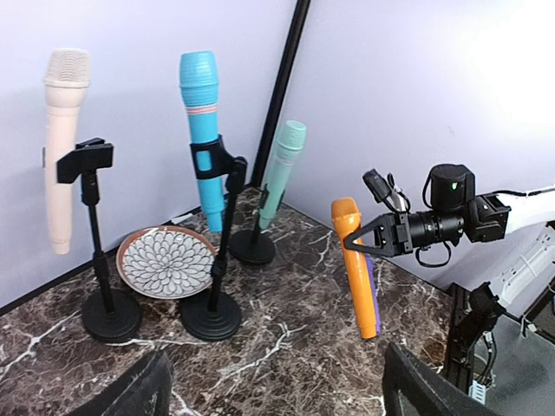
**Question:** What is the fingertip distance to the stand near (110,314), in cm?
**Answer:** 45.0 centimetres

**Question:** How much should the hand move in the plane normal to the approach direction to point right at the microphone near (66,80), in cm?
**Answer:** left 18.6 centimetres and up 10.9 centimetres

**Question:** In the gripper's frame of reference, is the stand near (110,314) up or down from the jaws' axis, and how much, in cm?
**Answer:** down 24.8 centimetres

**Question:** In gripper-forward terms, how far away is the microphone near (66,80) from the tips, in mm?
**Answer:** 171 millimetres

